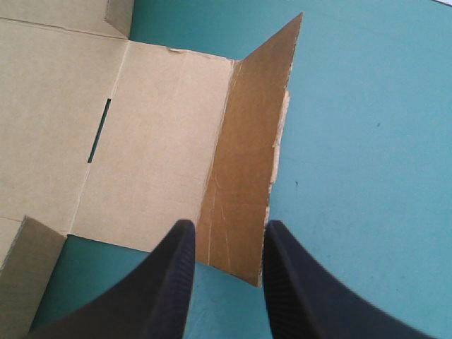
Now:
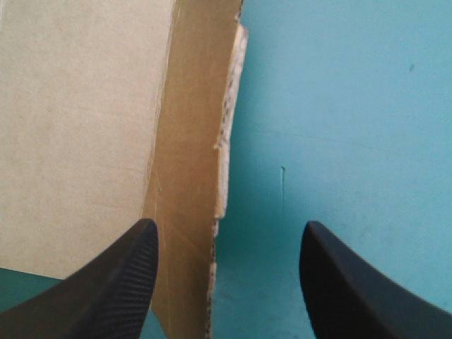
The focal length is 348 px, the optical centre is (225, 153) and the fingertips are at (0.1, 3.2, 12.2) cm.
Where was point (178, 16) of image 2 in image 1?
[234, 85]
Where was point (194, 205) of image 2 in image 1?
[253, 183]
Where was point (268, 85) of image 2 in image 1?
[289, 129]
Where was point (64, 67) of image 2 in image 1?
[158, 111]
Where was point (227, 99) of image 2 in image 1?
[280, 124]
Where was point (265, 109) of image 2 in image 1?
[286, 144]
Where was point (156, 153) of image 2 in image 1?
[214, 167]
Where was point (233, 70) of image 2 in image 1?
[283, 111]
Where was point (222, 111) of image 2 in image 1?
[277, 129]
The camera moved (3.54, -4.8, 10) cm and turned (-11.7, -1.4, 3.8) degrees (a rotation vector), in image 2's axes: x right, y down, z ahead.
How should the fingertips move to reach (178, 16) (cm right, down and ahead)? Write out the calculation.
Same point in image 1: (234, 85)
Lens distortion: small
Without the rotation = (234, 85) rotated by (11.7, 1.4, -3.8) degrees = (236, 6)
Parallax in x = 236 - 178 = 58 px
Pixels from centre = 236 - 225 = 11 px
Depth = (focal length · move right - pixels from centre · move ahead) / parallax = (348 · 3.54 - 11 · 10) / 58 = (1231.92 - 110) / 58 = 1121.92 / 58 = 19.3 cm
Right of the camera = (x - centre x) · depth / focal length = (178 - 225) · 19.3 / 348 = -2.6 cm
Down from the camera = (y - centre y) · depth / focal length = (16 - 153) · 19.3 / 348 = -7.6 cm
From the fingertips = (right, down, depth) - fingertips = (-2.6, -7.6, 19.3) - (0.1, 3.2, 12.2) = (-2.7, -10.8, 7.1) cm
Would closing now pinch that exact spot? no
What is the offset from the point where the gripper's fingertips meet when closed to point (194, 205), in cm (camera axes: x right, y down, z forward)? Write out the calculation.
Same point in image 1: (253, 183)
Lens distortion: small
Without the rotation = (253, 183) rotated by (11.7, 1.4, -3.8) degrees = (261, 109)
Parallax in y = 109 - 205 = -96 px
Pixels from centre = 109 - 153 = -44 px
Depth = (focal length · move down - pixels from centre · move ahead) / parallax = (348 · (-4.8) - (-44) · 10) / (-96) = (-1670.4 - (-440)) / (-96) = -1230.4 / (-96) = 12.8 cm
Right of the camera = (x - centre x) · depth / focal length = (194 - 225) · 12.8 / 348 = -1.1 cm
Down from the camera = (y - centre y) · depth / focal length = (205 - 153) · 12.8 / 348 = 1.9 cm
From the fingertips = (right, down, depth) - fingertips = (-1.1, 1.9, 12.8) - (0.1, 3.2, 12.2) = (-1.2, -1.3, 0.6) cm
Would closing now pinch that exact spot? maybe
